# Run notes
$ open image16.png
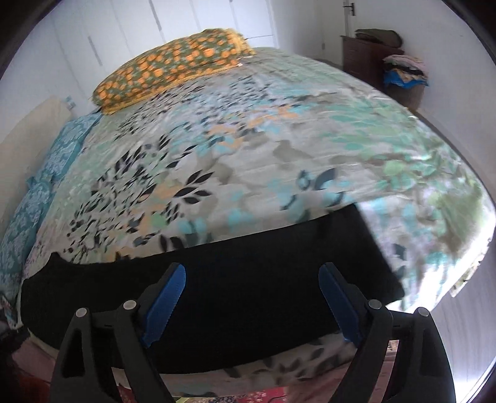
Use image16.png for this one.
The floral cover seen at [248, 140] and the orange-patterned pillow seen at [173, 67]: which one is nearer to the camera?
floral cover
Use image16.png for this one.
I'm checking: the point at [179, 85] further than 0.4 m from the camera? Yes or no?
yes
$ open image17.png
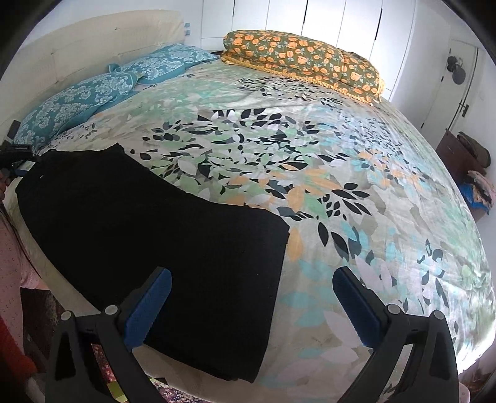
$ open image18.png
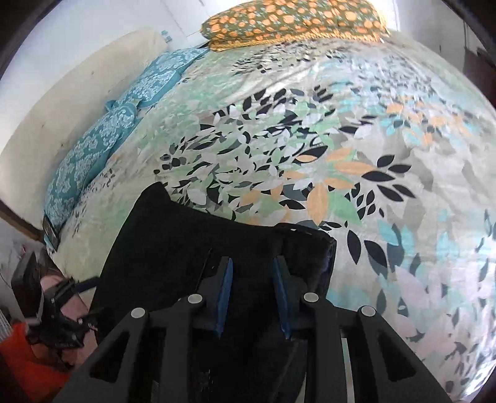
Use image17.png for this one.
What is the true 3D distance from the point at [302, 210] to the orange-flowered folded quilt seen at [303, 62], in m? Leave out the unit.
0.935
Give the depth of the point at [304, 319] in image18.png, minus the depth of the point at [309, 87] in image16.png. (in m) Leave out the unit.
-0.413
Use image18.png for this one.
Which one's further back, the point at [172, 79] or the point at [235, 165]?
point at [172, 79]
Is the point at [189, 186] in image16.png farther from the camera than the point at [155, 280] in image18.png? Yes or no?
yes
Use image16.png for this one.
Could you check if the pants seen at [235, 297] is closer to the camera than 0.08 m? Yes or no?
no
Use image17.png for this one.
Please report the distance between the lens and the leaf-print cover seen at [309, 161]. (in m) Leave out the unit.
0.355
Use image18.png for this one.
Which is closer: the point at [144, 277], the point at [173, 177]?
point at [144, 277]
